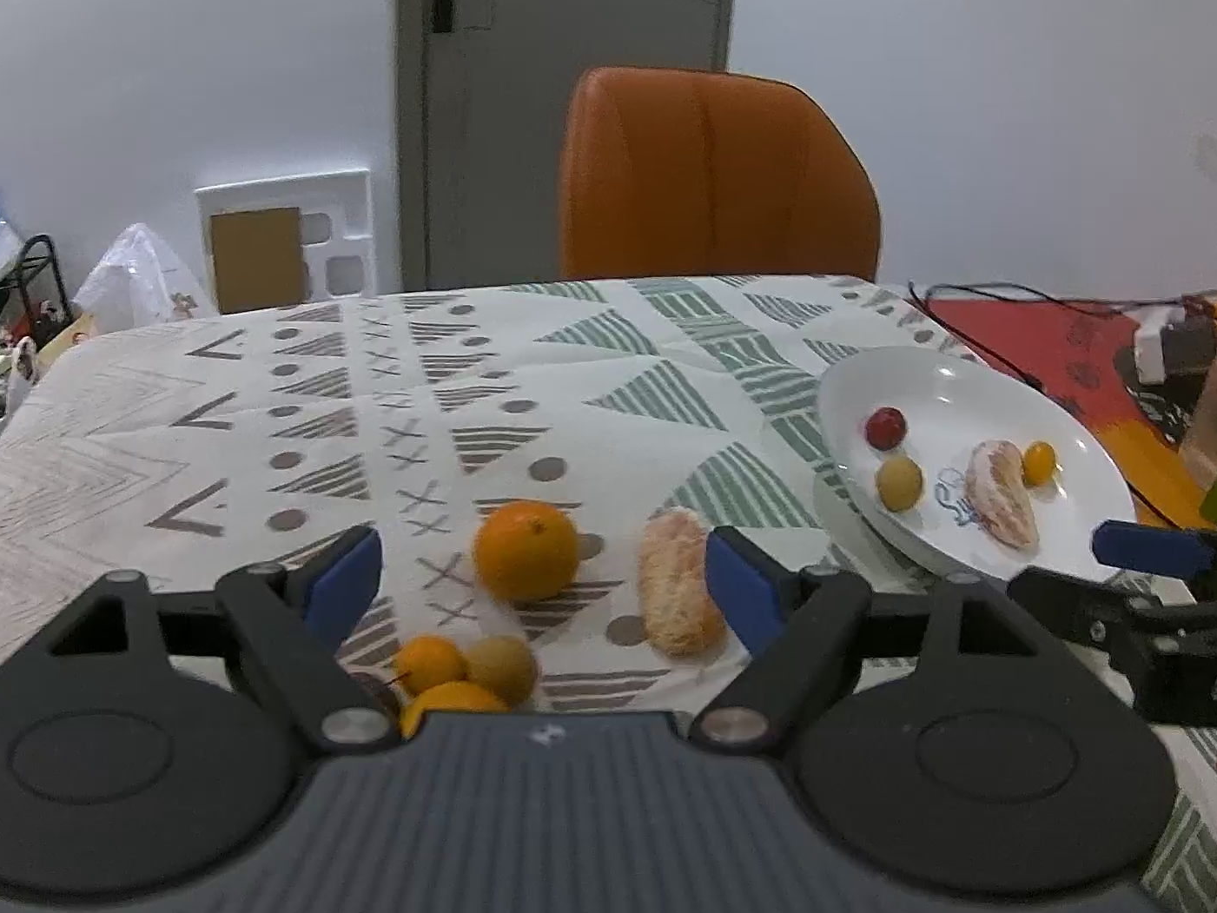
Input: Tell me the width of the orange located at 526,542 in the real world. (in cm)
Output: Approx. 3.9cm
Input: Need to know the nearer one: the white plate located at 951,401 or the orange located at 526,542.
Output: The orange
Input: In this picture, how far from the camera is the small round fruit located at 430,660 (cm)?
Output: Approx. 19.9cm
